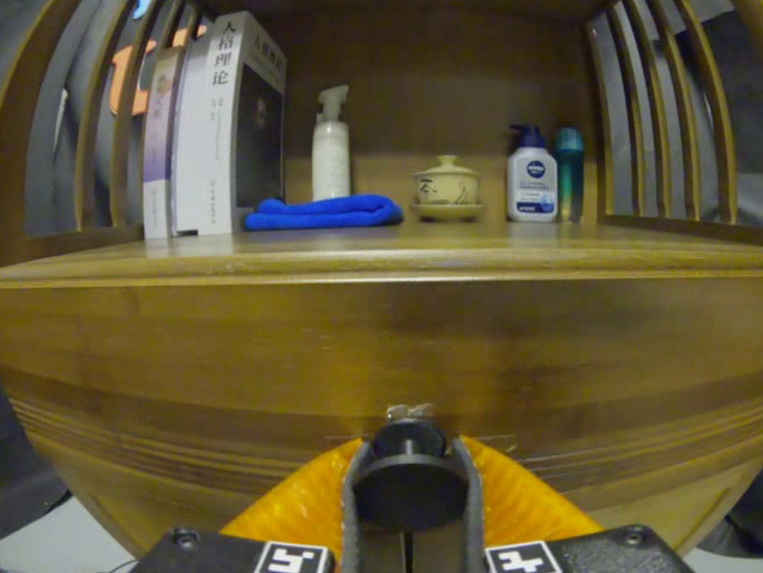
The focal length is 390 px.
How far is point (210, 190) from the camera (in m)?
0.300
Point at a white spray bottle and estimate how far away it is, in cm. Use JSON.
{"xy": [331, 147], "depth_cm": 40.8}
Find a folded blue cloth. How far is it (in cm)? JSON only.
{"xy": [323, 212], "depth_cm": 33.0}
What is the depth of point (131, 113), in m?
0.254
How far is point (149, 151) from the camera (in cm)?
28.5
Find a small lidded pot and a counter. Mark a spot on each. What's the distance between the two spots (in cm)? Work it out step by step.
Small lidded pot: at (446, 187), depth: about 39.0 cm
Counter: at (407, 255), depth: about 13.3 cm
Gap in the image plane: about 11.4 cm
Depth gap = 39.0 - 13.3 = 25.7 cm
Distance = sqrt(gap in the image plane^2 + depth gap^2) = sqrt(11.4^2 + 25.7^2) = 28.1 cm
